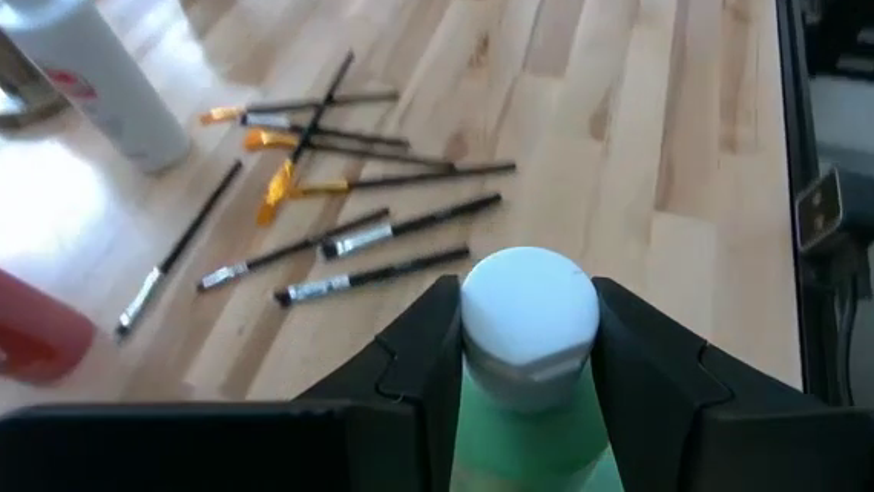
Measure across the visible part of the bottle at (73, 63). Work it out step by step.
Real size: about 4.8 cm
Edge pixels: (53, 83), (109, 30)
Size in pixels = sqrt((109 - 53)^2 + (83 - 30)^2) = 77 px
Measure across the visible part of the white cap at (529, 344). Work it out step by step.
Real size: about 3.2 cm
Edge pixels: (529, 247), (529, 411)
Size in pixels = 411 - 247 = 164 px
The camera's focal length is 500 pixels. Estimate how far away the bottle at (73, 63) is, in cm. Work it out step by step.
Distance from the camera = focal length * real size / size in pixels = 500 * 4.8 / 77 = 31.2 cm
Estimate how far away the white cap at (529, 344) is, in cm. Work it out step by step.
Distance from the camera = focal length * real size / size in pixels = 500 * 3.2 / 164 = 9.8 cm
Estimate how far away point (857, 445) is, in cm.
3.6
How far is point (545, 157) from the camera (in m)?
0.391
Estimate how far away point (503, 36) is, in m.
0.475
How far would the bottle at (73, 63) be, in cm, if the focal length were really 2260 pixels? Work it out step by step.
Distance from the camera = focal length * real size / size in pixels = 2260 * 4.8 / 77 = 140.9 cm
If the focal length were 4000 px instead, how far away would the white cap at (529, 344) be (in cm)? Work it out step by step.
Distance from the camera = focal length * real size / size in pixels = 4000 * 3.2 / 164 = 78.0 cm
